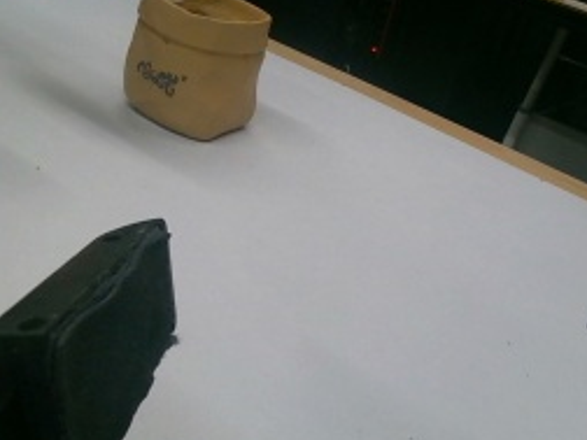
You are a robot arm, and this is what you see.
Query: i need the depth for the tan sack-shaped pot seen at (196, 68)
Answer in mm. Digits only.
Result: 298
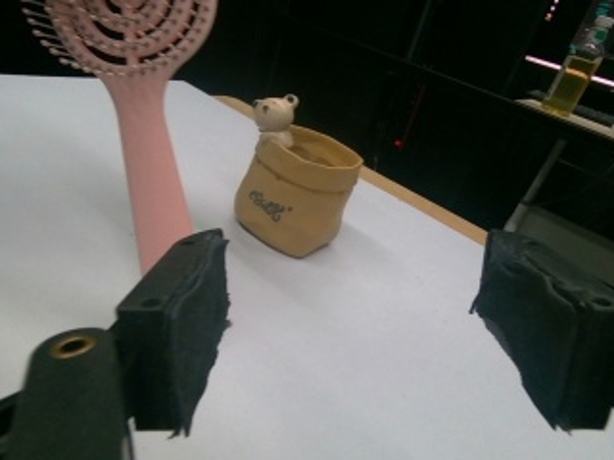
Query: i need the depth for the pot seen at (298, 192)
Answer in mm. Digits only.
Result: 287
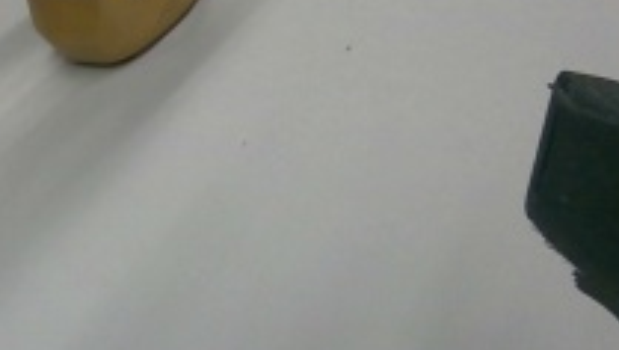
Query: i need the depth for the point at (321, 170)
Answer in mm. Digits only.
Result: 215
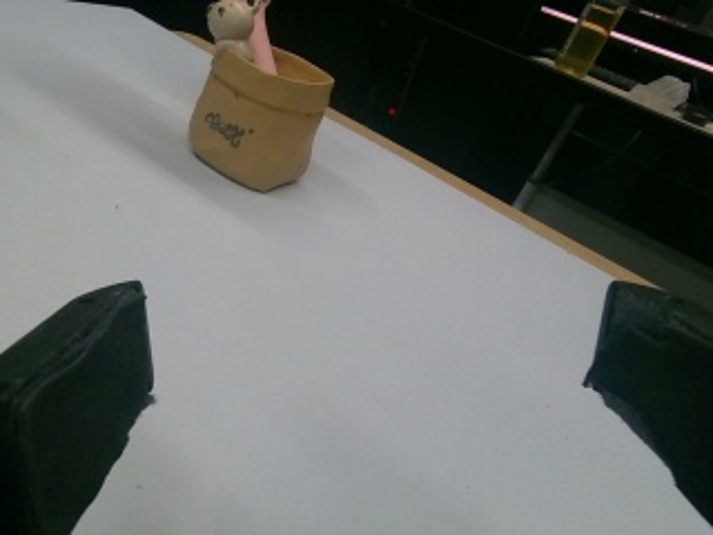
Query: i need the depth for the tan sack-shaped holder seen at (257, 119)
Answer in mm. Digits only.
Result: 294
